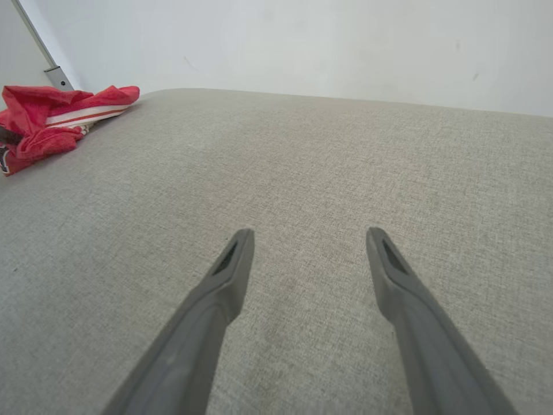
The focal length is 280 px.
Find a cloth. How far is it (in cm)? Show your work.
Pixel: (49, 114)
Edges: (48, 86), (73, 149)
Apparent size = √((73 - 48)² + (149 - 86)²) = 68 px
Real size ≈ 7.3 cm
Depth = focal length · real size / apparent size = 280 · 7.3 / 68 = 30.1 cm
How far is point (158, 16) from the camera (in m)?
0.55
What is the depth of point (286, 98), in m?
0.34
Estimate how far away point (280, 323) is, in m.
0.12
